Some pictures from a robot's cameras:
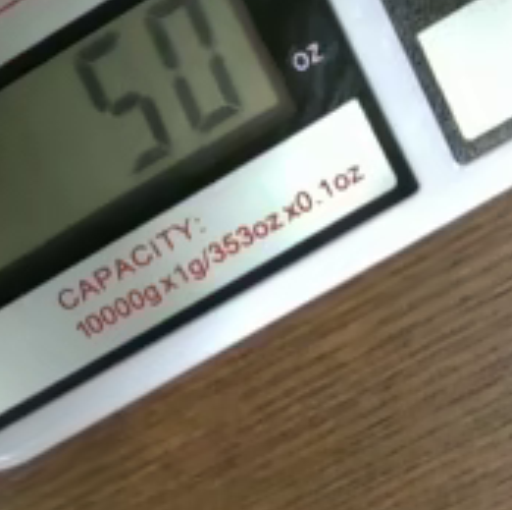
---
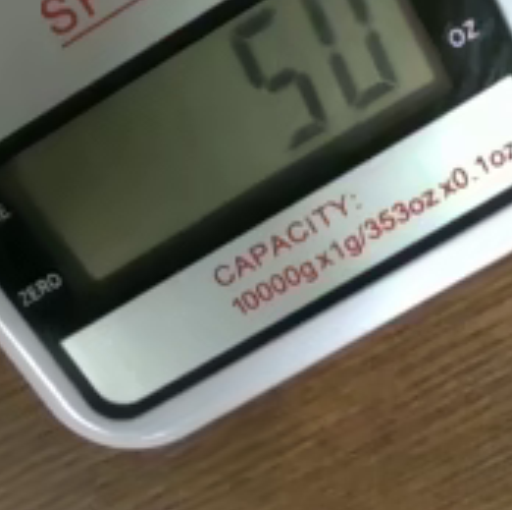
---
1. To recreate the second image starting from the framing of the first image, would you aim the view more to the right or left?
left
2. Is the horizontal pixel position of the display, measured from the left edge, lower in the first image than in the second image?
yes
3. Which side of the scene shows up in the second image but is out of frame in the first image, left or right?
left
